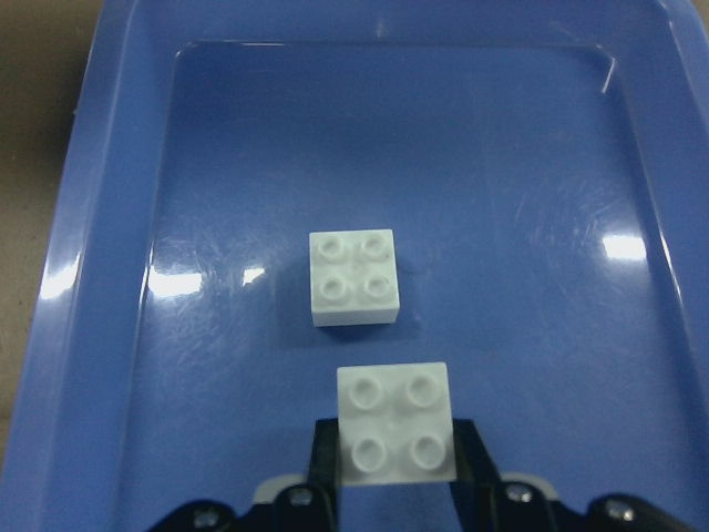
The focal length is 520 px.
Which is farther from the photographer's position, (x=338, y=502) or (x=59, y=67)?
(x=59, y=67)

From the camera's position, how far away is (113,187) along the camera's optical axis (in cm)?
19.6

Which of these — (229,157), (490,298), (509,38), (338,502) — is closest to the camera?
(338,502)

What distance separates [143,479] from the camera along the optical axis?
0.592ft

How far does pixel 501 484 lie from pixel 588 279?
12.4 centimetres

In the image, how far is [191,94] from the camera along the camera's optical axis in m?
0.243

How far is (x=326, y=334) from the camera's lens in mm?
202

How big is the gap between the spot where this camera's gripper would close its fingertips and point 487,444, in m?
0.046

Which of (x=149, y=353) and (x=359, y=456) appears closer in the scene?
(x=359, y=456)

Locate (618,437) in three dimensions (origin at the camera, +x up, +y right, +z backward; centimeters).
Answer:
(-6.3, 9.7, -19.0)

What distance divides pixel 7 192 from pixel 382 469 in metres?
0.199

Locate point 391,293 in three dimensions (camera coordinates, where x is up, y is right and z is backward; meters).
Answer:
(-0.010, 0.013, -0.188)

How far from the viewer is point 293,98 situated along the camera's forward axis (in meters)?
0.244

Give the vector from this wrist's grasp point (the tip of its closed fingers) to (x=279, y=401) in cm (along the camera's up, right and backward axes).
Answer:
(0.7, -4.0, -3.1)

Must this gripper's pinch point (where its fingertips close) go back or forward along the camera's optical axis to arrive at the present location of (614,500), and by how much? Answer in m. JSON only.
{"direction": "back", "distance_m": 0.055}

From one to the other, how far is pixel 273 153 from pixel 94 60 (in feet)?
0.261

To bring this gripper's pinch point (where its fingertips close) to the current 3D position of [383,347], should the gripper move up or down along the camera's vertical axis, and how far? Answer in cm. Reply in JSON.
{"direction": "up", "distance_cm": 2.6}

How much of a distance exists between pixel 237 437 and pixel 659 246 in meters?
0.189

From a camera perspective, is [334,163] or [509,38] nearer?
[334,163]

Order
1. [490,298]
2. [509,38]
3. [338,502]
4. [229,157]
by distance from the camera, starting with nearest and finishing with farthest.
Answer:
[338,502] < [490,298] < [229,157] < [509,38]

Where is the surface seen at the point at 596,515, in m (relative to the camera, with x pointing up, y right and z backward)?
(-0.050, 0.048, -0.103)

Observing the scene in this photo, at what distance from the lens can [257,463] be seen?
0.184 m

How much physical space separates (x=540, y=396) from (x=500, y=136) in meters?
0.117

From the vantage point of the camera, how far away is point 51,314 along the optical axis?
16.9 cm

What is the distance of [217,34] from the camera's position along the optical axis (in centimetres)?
25.2

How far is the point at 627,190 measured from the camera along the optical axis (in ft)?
0.753

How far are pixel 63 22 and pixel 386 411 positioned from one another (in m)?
0.253
